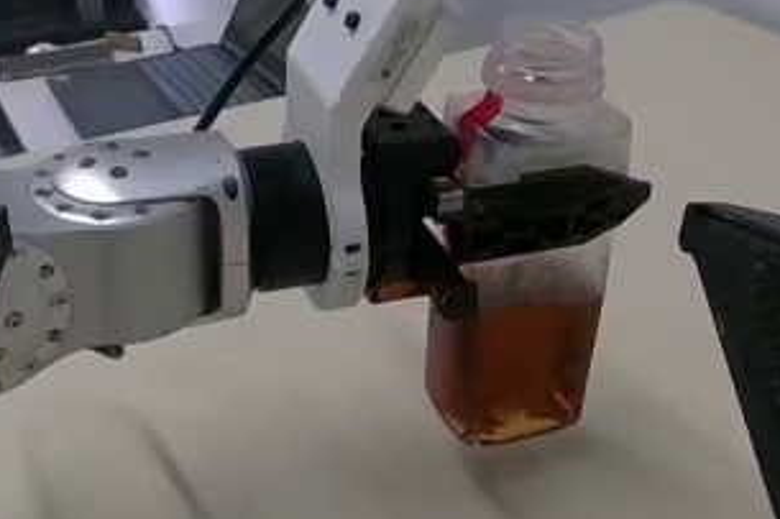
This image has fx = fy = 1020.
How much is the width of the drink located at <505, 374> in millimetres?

~57mm

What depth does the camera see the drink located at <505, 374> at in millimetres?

~351mm

